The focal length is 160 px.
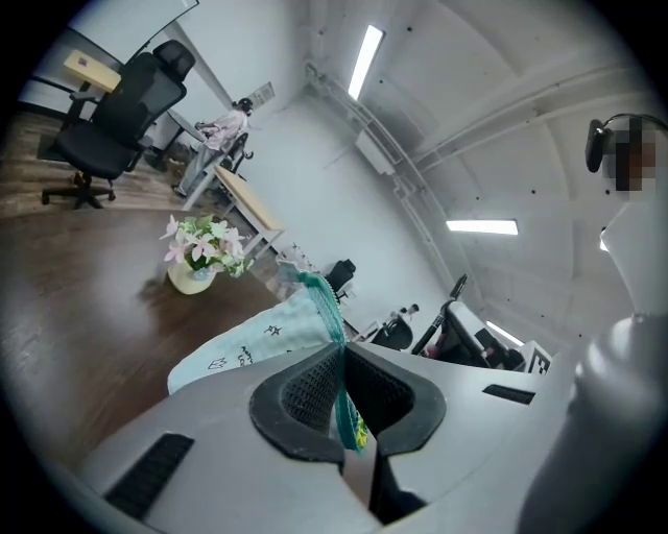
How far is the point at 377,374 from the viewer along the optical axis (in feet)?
0.263

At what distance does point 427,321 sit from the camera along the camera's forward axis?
13.802 ft

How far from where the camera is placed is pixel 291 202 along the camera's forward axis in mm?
3127

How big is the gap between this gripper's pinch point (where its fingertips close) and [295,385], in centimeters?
4.9

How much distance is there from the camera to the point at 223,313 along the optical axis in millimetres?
381

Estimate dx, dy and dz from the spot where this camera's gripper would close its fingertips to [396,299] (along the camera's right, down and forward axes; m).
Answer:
(1.458, 0.828, 3.781)

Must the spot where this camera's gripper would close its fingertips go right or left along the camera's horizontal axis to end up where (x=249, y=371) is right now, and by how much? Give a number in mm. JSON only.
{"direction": "left", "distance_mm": 63}

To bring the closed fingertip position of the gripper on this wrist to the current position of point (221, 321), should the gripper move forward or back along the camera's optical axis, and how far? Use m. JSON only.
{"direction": "forward", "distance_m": 0.246}

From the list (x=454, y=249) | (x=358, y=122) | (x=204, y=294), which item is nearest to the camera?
(x=204, y=294)

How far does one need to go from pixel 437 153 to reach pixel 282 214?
3112mm

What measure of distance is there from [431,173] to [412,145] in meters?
0.687

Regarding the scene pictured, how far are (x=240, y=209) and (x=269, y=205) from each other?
0.682 m

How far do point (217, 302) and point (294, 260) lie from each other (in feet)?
9.294

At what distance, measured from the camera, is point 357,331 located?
155.79 inches

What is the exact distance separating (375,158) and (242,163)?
9.201 feet

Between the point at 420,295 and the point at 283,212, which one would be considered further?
the point at 420,295

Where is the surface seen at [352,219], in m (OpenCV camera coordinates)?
(0.289, -1.002, 3.348)

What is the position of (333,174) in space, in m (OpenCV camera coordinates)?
(-0.116, -1.940, 3.099)

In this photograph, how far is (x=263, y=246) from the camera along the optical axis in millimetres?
3080

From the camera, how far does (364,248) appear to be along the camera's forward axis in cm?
351.3

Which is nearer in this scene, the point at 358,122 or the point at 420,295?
the point at 358,122

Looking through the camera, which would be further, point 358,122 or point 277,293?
point 358,122

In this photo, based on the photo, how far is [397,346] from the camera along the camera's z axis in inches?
38.51

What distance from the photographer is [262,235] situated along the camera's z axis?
59.98 inches

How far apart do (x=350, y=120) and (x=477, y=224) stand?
3.351m

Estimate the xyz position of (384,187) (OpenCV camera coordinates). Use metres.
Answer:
(1.025, -1.768, 3.280)

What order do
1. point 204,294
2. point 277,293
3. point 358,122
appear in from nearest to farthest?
point 204,294
point 277,293
point 358,122
